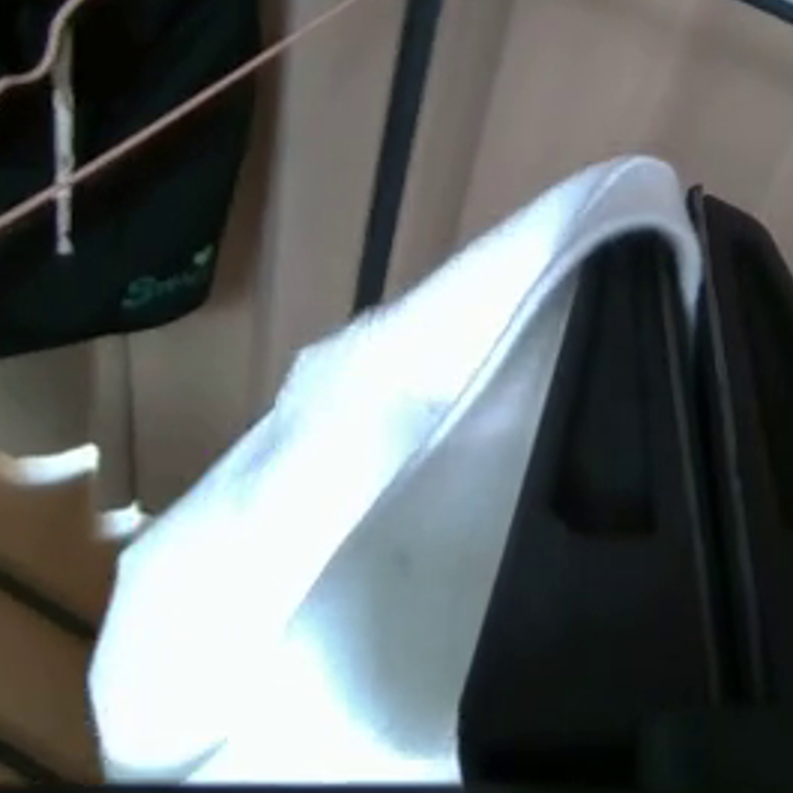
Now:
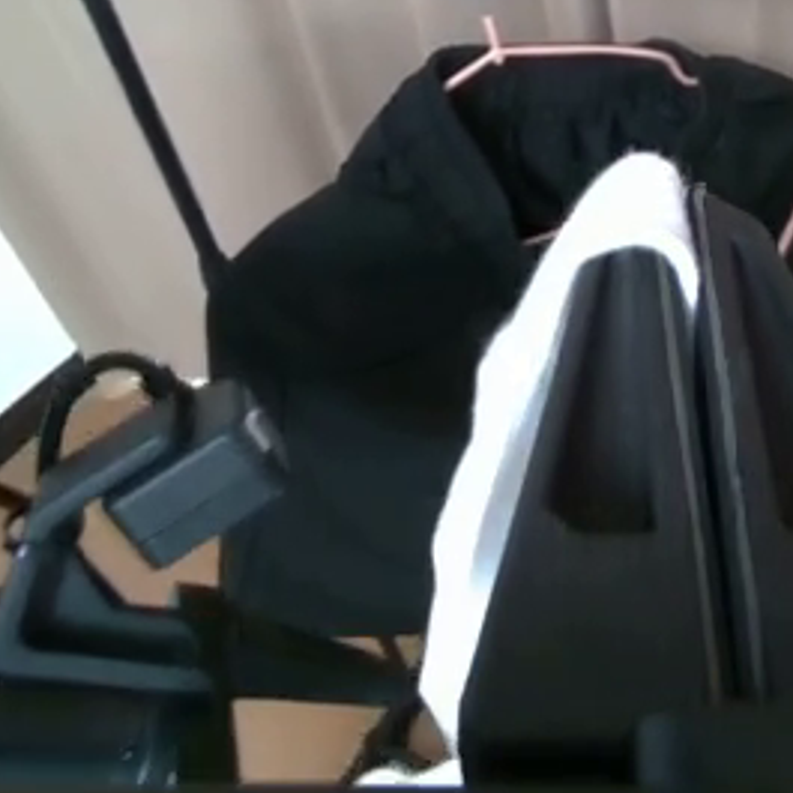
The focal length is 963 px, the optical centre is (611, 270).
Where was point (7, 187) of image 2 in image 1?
out of view
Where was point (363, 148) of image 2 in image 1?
out of view
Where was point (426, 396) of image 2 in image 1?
out of view
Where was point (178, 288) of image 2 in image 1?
out of view
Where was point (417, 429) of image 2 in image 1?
out of view
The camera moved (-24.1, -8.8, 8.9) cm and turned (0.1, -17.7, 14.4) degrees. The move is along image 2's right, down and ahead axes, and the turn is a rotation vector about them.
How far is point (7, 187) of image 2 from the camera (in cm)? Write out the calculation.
Same point in image 1: out of view, so can't triangulate
Depth ≈ 170.8 cm
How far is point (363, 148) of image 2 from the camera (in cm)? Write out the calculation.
Same point in image 1: out of view, so can't triangulate
Depth ≈ 62.4 cm
